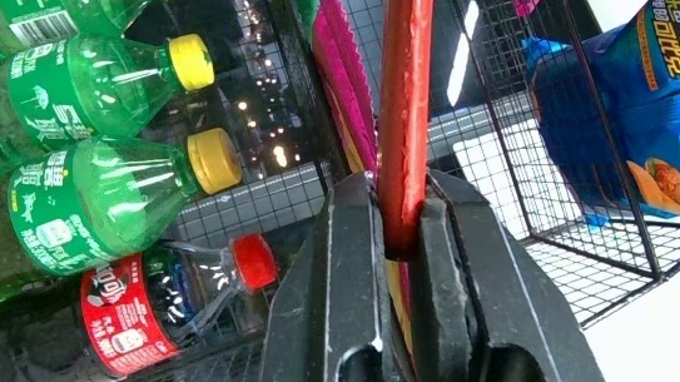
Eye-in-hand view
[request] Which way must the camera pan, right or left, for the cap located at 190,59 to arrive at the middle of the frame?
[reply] left
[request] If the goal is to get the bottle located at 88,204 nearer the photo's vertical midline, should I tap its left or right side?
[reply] left
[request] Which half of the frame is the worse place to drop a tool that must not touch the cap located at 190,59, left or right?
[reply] left
